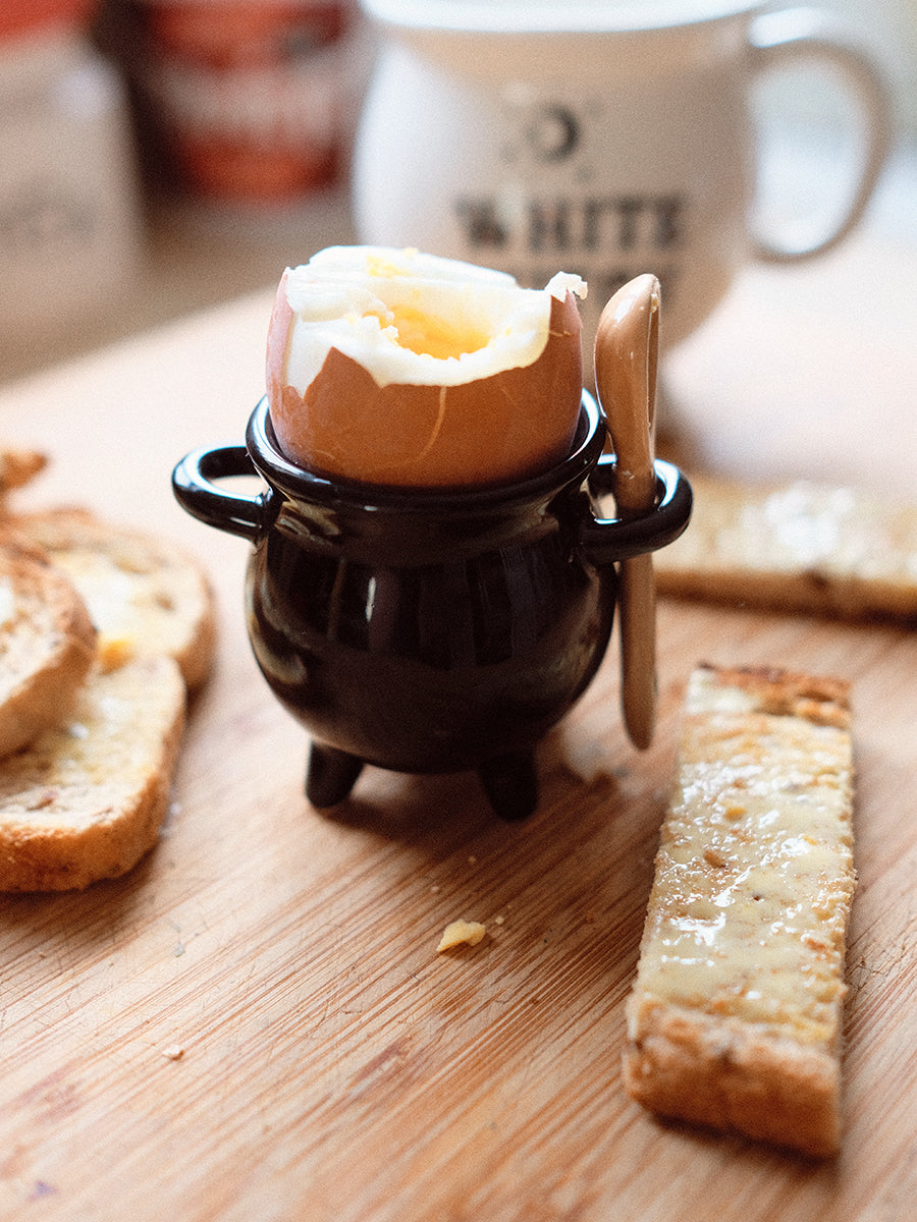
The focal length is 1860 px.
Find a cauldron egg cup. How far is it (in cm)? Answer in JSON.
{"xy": [429, 604], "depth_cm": 26.3}
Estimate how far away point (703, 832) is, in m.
0.275
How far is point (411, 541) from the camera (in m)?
0.258
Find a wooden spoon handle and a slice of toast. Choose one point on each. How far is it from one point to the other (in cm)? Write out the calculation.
Wooden spoon handle: at (632, 481), depth ~ 27.4 cm
Slice of toast: at (748, 915), depth ~ 25.9 cm
Difference across the image ~ 6.3 cm
Depth difference = 27.4 - 25.9 = 1.5 cm
Total distance = sqrt(difference across the image**2 + depth difference**2) = sqrt(6.3**2 + 1.5**2) = 6.5 cm
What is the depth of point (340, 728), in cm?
27.6
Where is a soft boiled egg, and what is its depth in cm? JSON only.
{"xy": [421, 368], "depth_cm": 24.8}
